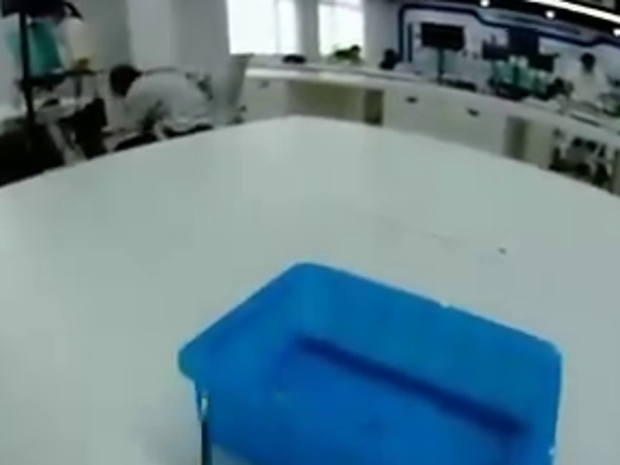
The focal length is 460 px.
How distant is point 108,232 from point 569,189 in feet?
2.627

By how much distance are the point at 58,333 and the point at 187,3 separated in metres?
4.114

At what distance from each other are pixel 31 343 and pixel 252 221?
270 mm

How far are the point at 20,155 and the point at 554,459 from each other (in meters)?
2.575

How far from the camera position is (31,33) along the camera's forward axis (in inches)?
56.68

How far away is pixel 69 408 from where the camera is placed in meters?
0.214

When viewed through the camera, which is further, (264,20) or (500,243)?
(264,20)

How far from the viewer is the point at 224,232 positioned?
0.454m

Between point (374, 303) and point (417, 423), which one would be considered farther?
point (374, 303)

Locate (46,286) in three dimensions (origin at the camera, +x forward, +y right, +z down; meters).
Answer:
(0.335, -0.221, 0.041)

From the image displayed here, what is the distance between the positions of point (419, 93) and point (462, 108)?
0.277 m

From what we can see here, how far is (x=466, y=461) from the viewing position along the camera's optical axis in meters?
0.205

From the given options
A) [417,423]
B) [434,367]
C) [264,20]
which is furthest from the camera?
[264,20]

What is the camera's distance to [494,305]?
1.174ft

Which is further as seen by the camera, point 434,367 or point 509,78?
point 509,78

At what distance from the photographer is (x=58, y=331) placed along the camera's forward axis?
0.279m

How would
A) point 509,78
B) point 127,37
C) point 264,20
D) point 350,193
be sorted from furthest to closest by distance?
point 264,20 > point 509,78 > point 127,37 > point 350,193

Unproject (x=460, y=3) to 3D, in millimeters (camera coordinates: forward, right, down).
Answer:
(5520, 2230, -3193)

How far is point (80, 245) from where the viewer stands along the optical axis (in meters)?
0.413

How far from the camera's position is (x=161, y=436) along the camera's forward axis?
20.6 centimetres

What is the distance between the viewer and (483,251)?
17.94 inches

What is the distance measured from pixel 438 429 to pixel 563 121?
9.351ft

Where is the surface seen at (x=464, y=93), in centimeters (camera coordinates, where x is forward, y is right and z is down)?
(250.0, 93.7, -83.1)
